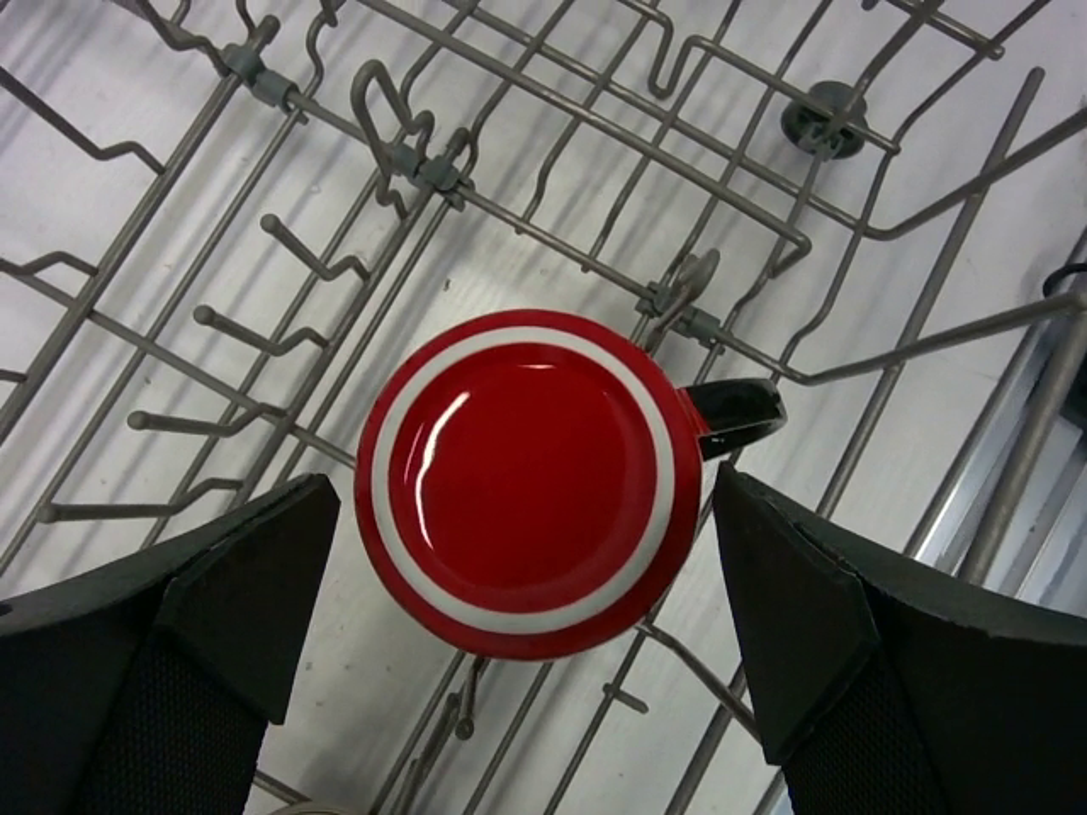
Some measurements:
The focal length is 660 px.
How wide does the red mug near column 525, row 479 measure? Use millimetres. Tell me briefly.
Somewhere near 80 mm.

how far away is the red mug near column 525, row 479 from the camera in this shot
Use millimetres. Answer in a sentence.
That's 152 mm.

